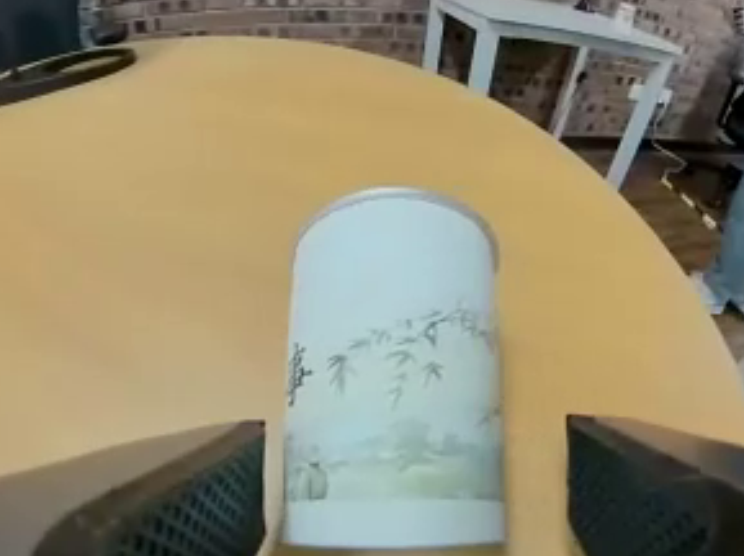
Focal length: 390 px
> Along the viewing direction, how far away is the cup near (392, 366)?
From the viewpoint of this photo, the cup near (392, 366) is 0.089 metres away.
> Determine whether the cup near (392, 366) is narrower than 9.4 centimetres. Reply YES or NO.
YES.
